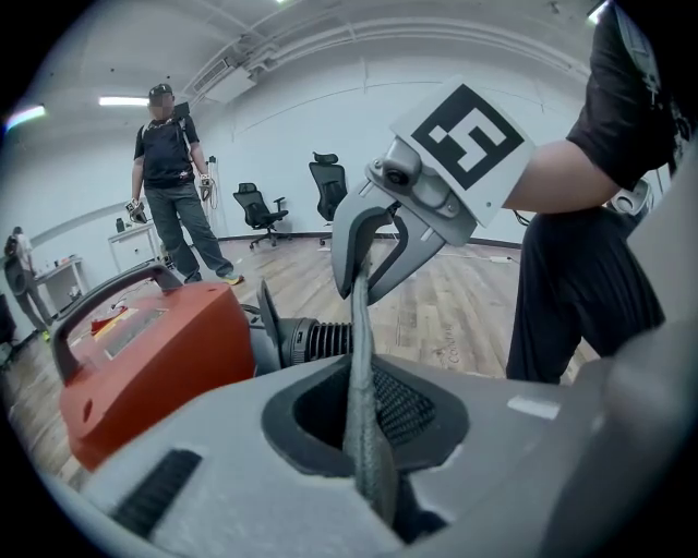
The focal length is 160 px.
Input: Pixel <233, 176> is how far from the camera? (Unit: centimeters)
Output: 282 cm.
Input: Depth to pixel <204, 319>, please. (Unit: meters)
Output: 0.09 m.
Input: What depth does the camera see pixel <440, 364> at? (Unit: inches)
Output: 20 in.
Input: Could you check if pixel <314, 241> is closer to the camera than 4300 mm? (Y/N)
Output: Y.
